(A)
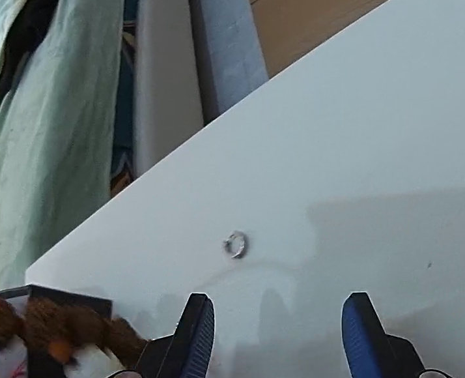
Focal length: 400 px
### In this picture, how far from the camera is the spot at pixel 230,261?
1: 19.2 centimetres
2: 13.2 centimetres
1: 19.2 centimetres

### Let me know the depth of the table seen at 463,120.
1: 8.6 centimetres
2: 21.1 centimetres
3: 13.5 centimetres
3: 13.5 centimetres

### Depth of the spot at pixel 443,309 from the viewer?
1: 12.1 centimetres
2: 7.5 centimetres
1: 12.1 centimetres

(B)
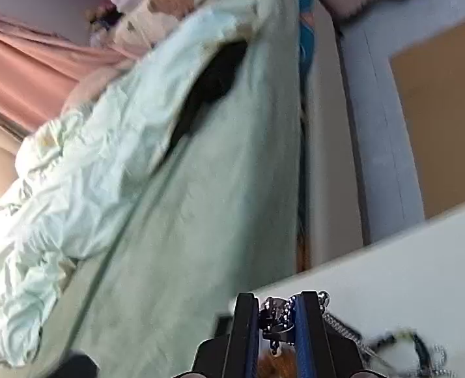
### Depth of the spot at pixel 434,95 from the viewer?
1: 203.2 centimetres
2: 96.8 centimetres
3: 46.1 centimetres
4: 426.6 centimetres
2: 96.8 centimetres

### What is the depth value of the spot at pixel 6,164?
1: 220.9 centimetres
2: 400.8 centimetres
1: 220.9 centimetres

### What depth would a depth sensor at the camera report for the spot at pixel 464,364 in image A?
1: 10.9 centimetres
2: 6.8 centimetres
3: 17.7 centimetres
1: 10.9 centimetres

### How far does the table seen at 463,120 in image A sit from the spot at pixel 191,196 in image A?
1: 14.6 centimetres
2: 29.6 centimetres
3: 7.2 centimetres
1: 14.6 centimetres

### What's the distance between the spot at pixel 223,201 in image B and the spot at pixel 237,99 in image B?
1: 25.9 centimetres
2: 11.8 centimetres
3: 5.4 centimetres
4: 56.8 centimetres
1: 25.9 centimetres

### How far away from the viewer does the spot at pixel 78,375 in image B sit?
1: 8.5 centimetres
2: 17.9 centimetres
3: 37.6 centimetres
2: 17.9 centimetres

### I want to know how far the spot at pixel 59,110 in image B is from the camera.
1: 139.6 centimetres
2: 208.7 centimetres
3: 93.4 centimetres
2: 208.7 centimetres

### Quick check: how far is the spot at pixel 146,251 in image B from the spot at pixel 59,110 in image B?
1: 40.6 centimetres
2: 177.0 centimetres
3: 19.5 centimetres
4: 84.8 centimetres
2: 177.0 centimetres

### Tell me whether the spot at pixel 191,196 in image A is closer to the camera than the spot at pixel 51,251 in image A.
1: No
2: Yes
2: Yes

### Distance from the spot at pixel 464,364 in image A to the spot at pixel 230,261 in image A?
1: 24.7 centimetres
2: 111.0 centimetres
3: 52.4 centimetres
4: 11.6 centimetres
4: 11.6 centimetres

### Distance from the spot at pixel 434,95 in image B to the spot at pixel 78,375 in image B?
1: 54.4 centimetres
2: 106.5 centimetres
2: 106.5 centimetres

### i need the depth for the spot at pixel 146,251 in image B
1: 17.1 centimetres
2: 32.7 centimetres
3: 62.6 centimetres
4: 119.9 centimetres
3: 62.6 centimetres

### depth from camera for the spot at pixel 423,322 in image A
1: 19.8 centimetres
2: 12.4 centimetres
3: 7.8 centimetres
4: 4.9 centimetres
2: 12.4 centimetres

